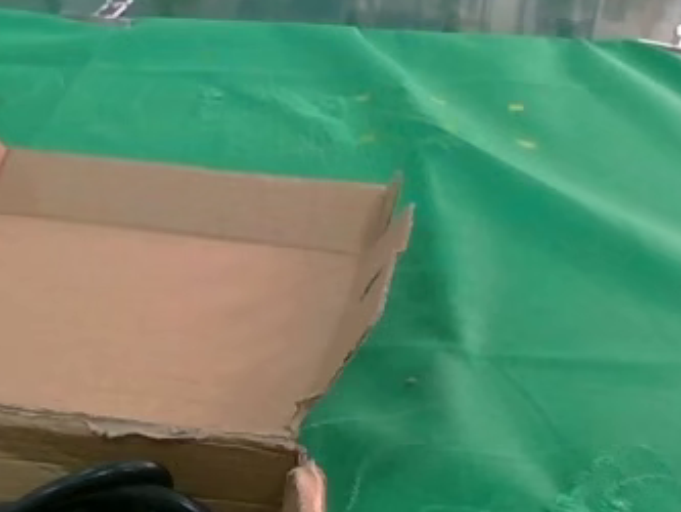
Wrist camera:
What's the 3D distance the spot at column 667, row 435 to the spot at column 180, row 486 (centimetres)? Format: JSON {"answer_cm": 19.7}
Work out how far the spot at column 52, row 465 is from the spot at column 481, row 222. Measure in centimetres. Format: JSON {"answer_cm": 27.2}
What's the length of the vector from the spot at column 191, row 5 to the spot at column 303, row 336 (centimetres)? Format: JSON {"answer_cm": 261.4}
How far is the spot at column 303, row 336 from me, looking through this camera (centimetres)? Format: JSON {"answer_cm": 34.2}
